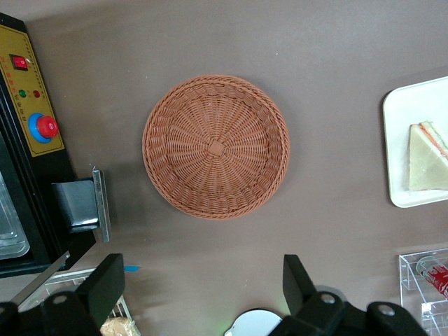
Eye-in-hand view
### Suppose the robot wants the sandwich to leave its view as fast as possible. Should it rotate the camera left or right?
left

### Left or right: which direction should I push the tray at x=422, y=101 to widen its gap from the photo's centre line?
right

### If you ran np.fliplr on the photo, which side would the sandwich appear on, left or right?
left

